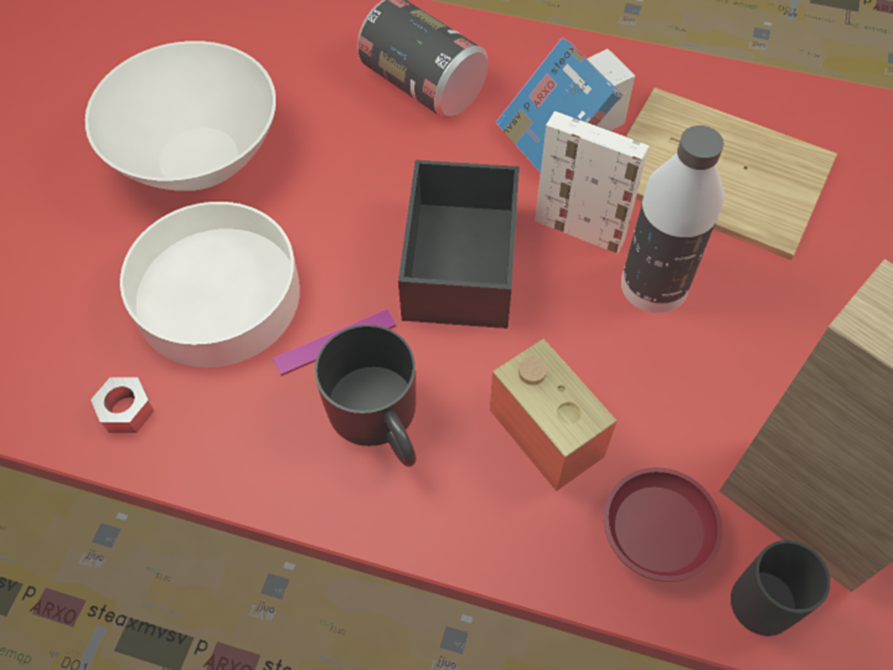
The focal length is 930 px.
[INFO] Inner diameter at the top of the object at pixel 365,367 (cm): 7.1
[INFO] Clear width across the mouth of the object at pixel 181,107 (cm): 16.0
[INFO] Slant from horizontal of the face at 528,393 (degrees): 0
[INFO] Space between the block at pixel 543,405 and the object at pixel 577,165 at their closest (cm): 14.6
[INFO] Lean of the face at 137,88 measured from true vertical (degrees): 31
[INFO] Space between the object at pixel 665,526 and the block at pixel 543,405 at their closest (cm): 2.5
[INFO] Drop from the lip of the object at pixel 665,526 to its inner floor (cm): 1.4
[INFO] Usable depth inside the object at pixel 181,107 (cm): 6.5
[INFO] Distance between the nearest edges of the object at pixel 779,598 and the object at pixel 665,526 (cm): 2.1
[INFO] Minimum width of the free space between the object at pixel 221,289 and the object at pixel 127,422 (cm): 3.2
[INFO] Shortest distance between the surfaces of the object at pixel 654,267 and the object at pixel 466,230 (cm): 9.5
